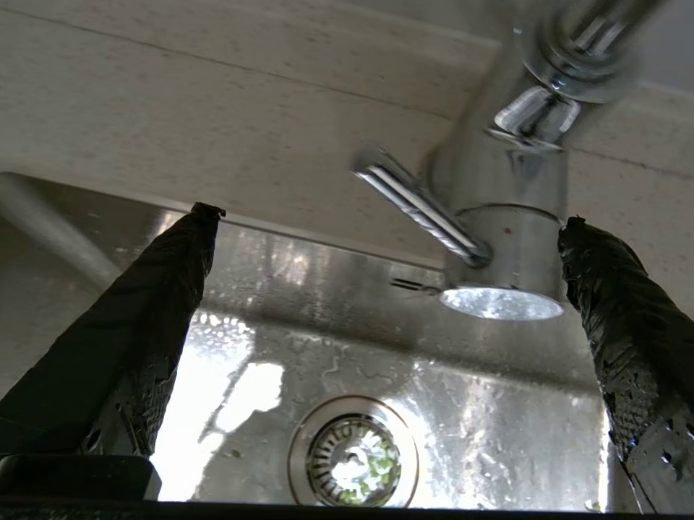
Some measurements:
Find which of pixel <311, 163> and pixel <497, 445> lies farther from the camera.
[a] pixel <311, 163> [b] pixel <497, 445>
b
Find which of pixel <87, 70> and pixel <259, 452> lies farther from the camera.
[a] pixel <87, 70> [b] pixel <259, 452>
b
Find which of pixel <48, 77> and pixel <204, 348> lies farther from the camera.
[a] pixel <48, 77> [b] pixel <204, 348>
b
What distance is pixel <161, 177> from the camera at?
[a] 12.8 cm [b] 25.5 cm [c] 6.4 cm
b
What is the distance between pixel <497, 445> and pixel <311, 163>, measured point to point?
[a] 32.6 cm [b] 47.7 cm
a
